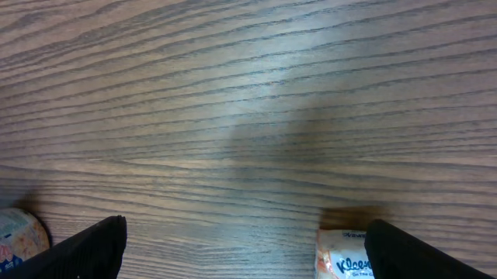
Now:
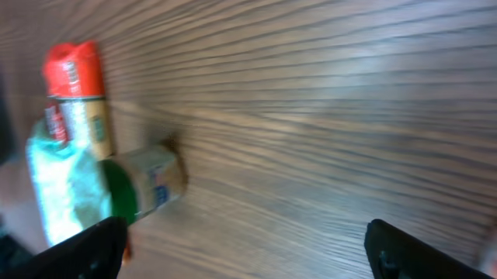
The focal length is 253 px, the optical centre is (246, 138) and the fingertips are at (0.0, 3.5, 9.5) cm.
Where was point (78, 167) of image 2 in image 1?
out of view
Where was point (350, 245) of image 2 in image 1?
[226, 271]
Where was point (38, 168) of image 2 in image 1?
out of view
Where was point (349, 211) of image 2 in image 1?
[219, 240]
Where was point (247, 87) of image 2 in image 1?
[108, 136]
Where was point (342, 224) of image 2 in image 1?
[216, 254]
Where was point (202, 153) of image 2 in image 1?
[67, 208]
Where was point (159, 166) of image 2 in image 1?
[8, 234]
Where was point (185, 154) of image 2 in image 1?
[48, 213]
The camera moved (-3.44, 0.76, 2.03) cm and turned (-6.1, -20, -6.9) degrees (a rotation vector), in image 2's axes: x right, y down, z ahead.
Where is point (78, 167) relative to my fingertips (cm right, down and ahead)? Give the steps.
Same point in image 1: out of view, so can't triangulate
Depth ≈ 17.1 cm
Right of the camera ≈ -11.5 cm
Down from the camera ≈ 2.0 cm
Offset = (right, down, depth) - fingertips = (-11.5, 2.0, 17.1) - (0.0, 3.5, 9.5) = (-11.5, -1.5, 7.6) cm
If I closed now, would that point be between the fingertips? no
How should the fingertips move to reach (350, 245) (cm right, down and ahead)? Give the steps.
Same point in image 1: (226, 271)
Lens distortion: small
Corrected for the turn = (226, 271) rotated by (6.1, 20, 6.9) degrees = (300, 243)
Parallax in x = 300 - 350 = -50 px
Pixels from centre = 300 - 246 = 54 px
Depth = (focal length * move right - pixels from centre * move ahead) / parallax = (253 * (-3.44) - 54 * 2.03) / (-50) = (-870.32 - 109.62) / (-50) = -979.94 / (-50) = 19.6 cm
Right of the camera ≈ 8.2 cm
Down from the camera ≈ 8.4 cm
Offset = (right, down, depth) - fingertips = (8.2, 8.4, 19.6) - (0.0, 3.5, 9.5) = (8.2, 4.9, 10.1) cm
If I closed now, would that point be between the fingertips? no
